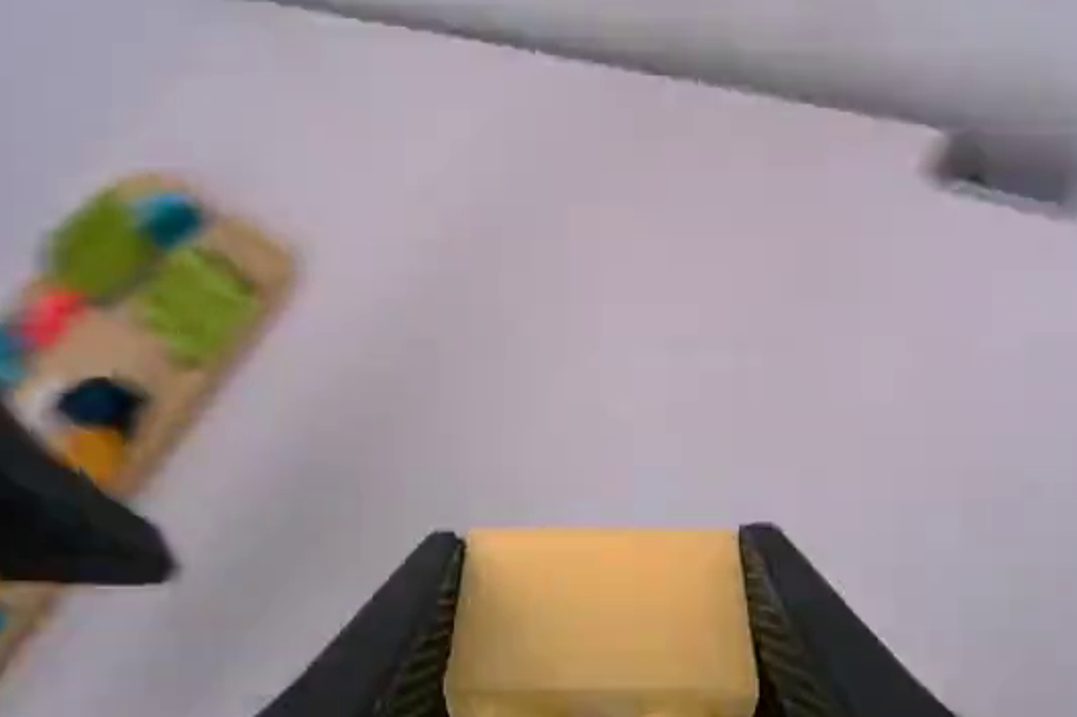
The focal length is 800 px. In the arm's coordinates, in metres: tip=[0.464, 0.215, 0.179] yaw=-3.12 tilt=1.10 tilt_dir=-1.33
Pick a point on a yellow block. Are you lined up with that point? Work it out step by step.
Yellow block: at (601, 618)
Spot straight below the gripper: (608, 573)
Error right in the picture ≈ 0.003 m
Error up in the picture ≈ -0.007 m
Picture right, in the arm's axes = (cos(yaw), sin(yaw)) = (cos(-3.12), sin(-3.12)) = (-1.000, -0.022)
Picture up, in the arm's axes = (-sin(yaw), cos(yaw)) = (0.022, -1.000)
Move = error right × picture right + error up × picture up = 0.003 × (-1.000, -0.022) + (-0.007) × (0.022, -1.000) = (-0.003, 0.007) m
New position = tip + move = (0.464, 0.215) + (-0.003, 0.007) = (0.461, 0.222) m
Length of the move = √((-0.003)² + 0.007²) = 0.008 m
Lined up (within 0.02 m)? 0.008 < 0.02, so yes
